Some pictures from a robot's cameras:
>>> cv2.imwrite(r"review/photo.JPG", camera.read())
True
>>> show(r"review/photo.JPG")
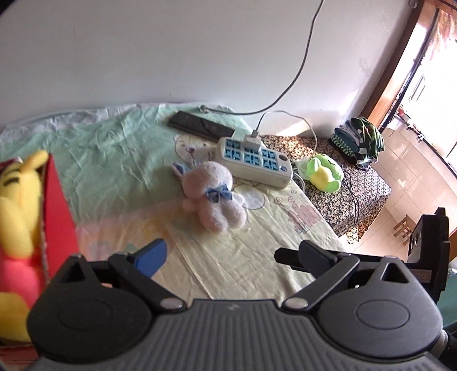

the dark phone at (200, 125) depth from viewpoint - 0.512 m
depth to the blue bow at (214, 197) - 0.313 m
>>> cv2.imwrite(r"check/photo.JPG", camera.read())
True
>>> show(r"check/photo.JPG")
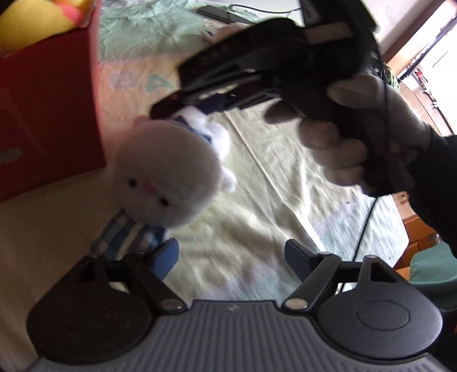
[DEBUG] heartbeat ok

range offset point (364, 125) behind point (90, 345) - 0.082 m
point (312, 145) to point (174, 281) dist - 0.142 m
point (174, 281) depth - 0.151 m
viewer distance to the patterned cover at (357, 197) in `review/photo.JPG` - 0.787 m
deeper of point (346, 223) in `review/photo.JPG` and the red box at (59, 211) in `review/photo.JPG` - point (346, 223) in `review/photo.JPG`
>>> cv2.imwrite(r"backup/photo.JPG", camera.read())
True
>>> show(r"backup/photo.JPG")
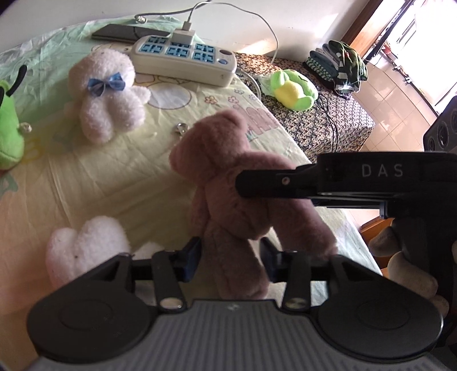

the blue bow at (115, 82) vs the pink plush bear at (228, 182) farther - the blue bow
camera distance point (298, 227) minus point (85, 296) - 0.077 m
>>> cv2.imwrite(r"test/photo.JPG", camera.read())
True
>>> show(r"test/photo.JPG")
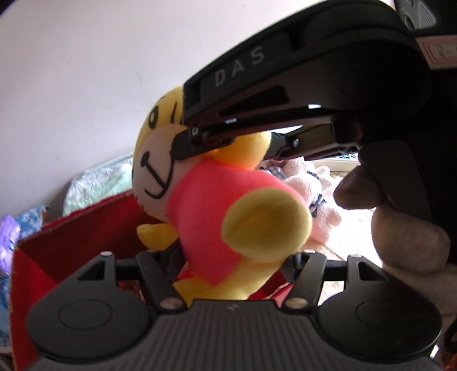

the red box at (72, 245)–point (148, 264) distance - 0.264 m
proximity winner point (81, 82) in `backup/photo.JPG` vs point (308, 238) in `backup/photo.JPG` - point (308, 238) in `backup/photo.JPG`
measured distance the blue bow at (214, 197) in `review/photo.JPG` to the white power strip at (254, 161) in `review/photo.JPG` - 0.150 m
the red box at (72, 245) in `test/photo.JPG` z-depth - 0.241 m
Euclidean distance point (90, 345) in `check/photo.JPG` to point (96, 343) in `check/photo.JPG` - 0.002 m
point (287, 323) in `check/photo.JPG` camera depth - 0.052 m
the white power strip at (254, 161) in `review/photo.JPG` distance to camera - 0.428 m
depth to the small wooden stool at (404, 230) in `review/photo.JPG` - 1.787 m
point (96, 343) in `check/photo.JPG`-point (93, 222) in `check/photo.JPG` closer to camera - point (96, 343) in `check/photo.JPG`
